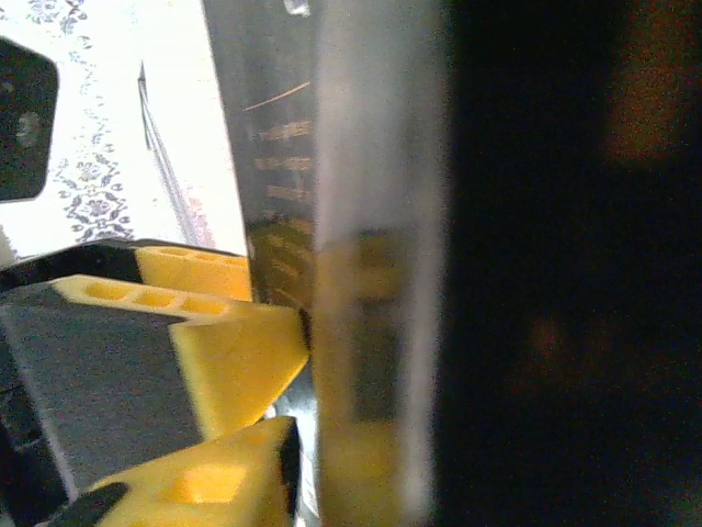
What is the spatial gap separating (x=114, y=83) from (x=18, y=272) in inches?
14.92

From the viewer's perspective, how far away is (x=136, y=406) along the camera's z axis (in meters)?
0.10

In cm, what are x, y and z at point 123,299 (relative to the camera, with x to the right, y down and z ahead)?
(-5.6, 0.8, 10.5)

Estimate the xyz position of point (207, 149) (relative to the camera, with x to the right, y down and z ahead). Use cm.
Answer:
(-7.8, -6.4, 23.5)

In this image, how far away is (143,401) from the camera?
0.10m

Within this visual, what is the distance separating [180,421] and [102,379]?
0.75 inches

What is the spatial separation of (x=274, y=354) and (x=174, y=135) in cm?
26.1

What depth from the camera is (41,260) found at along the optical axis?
0.442ft

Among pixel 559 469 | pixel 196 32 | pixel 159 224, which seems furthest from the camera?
pixel 159 224

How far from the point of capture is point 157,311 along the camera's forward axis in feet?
0.33

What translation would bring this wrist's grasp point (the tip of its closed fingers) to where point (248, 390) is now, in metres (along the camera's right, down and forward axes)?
(-0.025, -0.006, 0.009)

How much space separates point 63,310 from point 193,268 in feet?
0.20

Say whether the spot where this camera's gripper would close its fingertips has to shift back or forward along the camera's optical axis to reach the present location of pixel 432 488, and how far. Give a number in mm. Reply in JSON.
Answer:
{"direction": "back", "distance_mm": 33}

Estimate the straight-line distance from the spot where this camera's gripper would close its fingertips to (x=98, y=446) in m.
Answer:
0.06

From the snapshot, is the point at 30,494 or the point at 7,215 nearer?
the point at 30,494

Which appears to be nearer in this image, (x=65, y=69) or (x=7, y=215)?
(x=65, y=69)

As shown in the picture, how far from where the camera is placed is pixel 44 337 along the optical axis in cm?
9.1

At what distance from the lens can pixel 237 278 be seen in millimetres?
153

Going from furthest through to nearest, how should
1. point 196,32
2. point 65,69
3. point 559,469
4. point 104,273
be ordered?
point 65,69, point 196,32, point 104,273, point 559,469

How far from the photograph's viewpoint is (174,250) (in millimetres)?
163

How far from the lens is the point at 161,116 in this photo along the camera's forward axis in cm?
34.8

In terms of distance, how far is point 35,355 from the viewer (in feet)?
0.30

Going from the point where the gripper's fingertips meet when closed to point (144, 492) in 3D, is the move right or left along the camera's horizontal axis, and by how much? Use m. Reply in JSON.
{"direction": "left", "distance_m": 0.030}

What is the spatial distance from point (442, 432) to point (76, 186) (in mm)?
553

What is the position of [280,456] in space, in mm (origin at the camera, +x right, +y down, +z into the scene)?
(-12, 31, 70)

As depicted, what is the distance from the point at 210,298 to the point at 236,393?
27 mm
